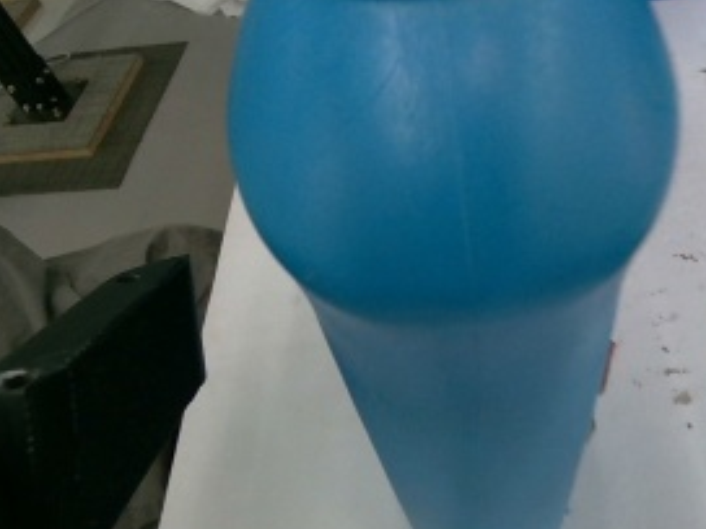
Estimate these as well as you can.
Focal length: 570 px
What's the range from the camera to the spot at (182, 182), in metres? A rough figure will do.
That's 1.30 metres.
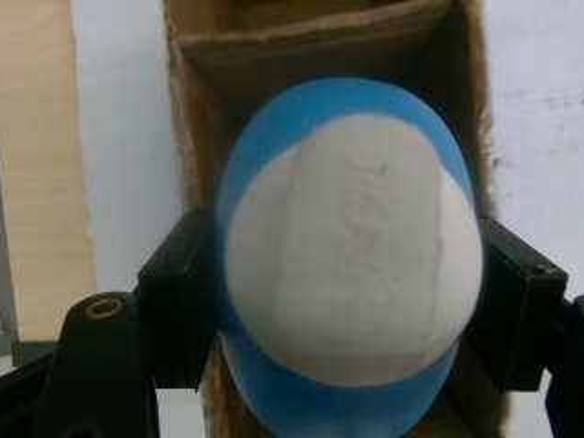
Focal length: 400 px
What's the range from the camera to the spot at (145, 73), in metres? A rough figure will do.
That's 0.30 metres.
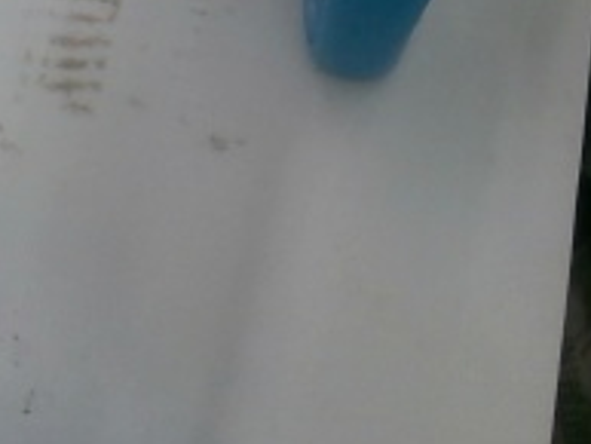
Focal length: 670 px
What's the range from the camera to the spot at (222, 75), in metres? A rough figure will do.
That's 0.31 metres.
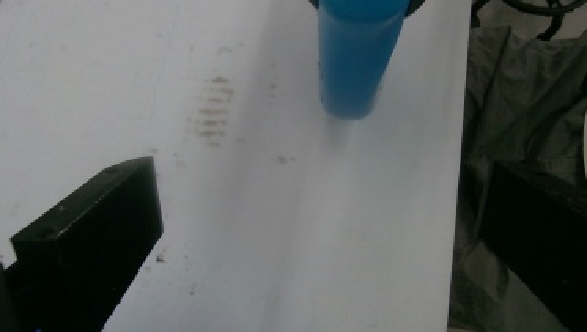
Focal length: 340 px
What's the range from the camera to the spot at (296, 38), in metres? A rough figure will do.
That's 0.34 metres.
